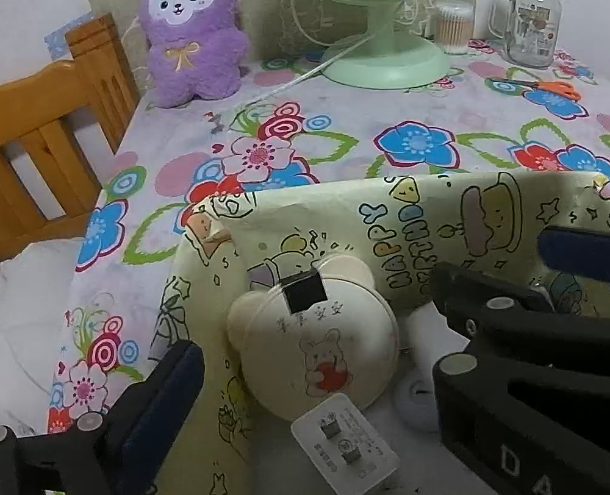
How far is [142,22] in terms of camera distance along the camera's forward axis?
15.56 inches

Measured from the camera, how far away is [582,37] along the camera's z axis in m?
0.52

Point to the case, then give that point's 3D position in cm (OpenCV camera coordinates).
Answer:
(315, 345), at (0.4, 4.2, 15.8)

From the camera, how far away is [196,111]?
0.43 meters

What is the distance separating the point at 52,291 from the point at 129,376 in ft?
0.75

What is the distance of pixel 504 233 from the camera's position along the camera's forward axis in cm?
15.9

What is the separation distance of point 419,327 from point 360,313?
0.04 m

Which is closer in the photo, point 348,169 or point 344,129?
point 348,169

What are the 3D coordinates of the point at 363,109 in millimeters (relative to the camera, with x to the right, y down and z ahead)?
(61, -148, 379)

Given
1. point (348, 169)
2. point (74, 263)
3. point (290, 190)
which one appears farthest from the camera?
point (74, 263)

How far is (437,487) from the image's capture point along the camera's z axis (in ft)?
0.47

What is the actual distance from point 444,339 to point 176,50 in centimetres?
42.7

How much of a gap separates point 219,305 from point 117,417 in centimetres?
8.4

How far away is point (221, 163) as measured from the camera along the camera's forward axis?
1.132 feet

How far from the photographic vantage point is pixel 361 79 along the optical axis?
1.353 feet

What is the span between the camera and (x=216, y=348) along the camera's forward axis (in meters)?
0.14

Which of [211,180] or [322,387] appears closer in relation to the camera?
[322,387]

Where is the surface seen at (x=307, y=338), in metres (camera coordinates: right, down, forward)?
(0.001, 0.039, 0.157)
